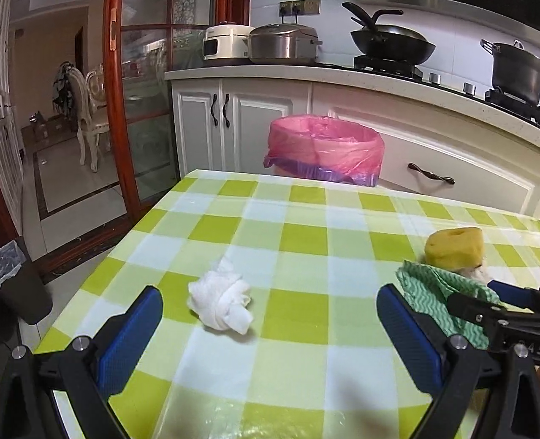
Pick the farther one: the point at (333, 239) or the crumpled white tissue near (221, 303).

The more distant is the point at (333, 239).

Pick the farther one: the pink bag near (324, 146) or the checked counter near (305, 233).

The more distant is the pink bag.

Pick the farther one: the point at (210, 52) or the point at (271, 97).

The more distant is the point at (210, 52).

Pick the farther one: the point at (138, 90) or the point at (108, 180).

The more distant is the point at (108, 180).

